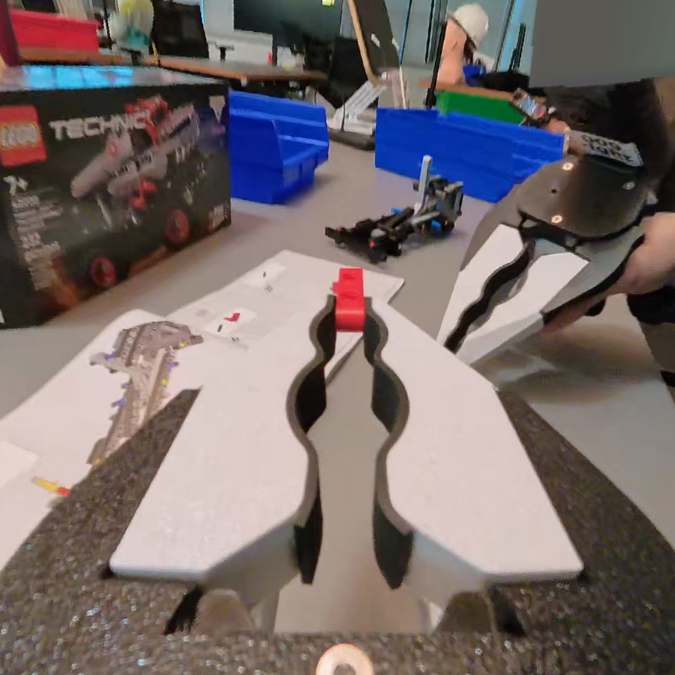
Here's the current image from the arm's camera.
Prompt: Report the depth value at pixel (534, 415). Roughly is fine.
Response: 4 in

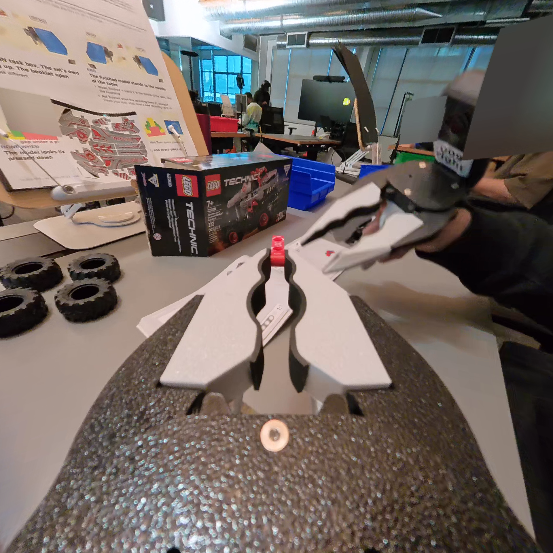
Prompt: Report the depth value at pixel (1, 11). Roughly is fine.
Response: 11 in

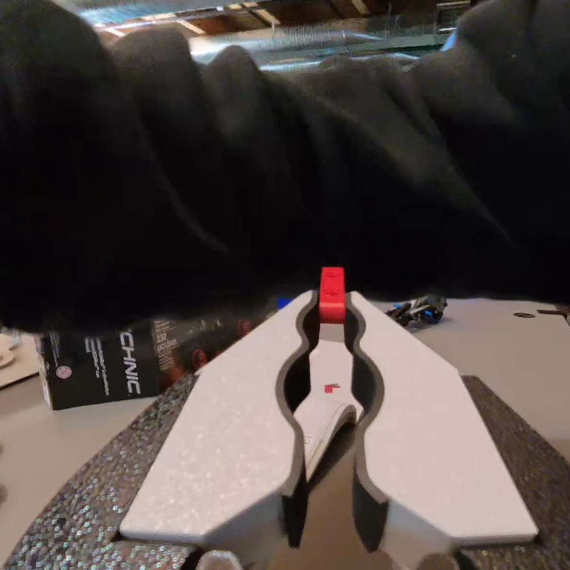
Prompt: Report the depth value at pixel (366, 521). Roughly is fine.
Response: 3 in

